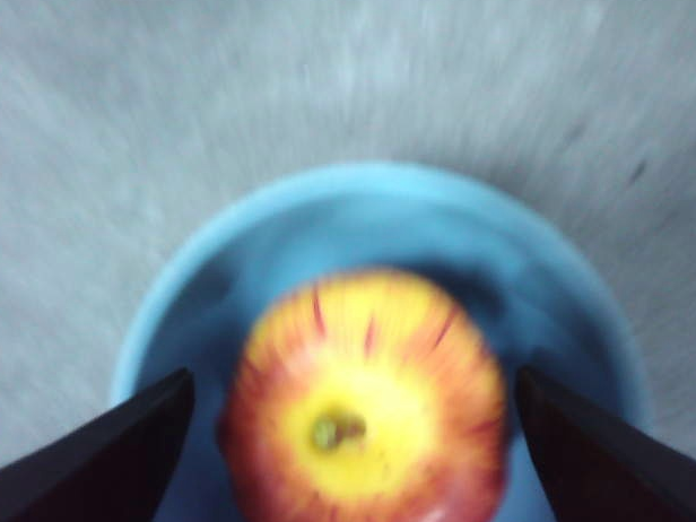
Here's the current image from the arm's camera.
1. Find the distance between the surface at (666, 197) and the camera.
6.6 in.
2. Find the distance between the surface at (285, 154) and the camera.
7.1 in.
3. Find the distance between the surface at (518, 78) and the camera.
6.9 in.
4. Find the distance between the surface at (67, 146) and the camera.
7.4 in.
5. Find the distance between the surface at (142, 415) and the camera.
3.9 in.
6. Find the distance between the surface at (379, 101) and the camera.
7.1 in.
